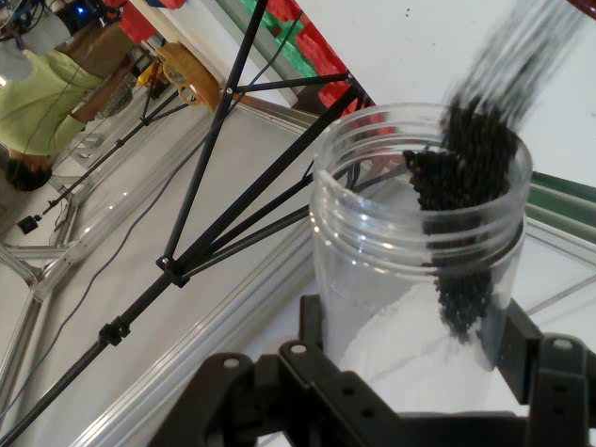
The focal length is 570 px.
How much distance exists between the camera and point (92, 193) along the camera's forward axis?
400.9 cm

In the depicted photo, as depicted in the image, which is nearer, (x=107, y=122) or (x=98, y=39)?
(x=98, y=39)

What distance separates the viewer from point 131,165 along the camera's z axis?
3690mm

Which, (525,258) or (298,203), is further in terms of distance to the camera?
(298,203)

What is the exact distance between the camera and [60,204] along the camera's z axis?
3.99 meters

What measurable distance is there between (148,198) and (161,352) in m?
1.50

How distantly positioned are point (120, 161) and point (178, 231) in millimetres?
3427

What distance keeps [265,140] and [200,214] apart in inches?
14.09

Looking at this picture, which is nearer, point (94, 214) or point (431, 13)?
point (431, 13)

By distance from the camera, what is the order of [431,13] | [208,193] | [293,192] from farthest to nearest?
[208,193]
[293,192]
[431,13]

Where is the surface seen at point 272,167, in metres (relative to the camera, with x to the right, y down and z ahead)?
(-0.042, -0.093, 0.936)

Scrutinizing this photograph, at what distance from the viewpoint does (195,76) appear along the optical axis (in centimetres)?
191.5

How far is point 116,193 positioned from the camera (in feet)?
11.05

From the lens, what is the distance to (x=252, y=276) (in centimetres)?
116.3

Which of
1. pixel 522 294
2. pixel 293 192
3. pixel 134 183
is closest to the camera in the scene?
pixel 522 294

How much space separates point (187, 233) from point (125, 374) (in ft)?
2.02

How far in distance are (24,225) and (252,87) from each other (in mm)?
2311

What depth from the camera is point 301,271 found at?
1.15 meters

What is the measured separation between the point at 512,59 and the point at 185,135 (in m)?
2.83

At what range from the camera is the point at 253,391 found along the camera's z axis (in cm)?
13.7

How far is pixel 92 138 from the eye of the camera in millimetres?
5678

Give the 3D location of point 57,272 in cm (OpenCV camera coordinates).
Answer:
(-112.4, 23.0, 269.2)

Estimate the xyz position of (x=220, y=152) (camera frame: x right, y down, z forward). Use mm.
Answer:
(-326, -299, 2406)
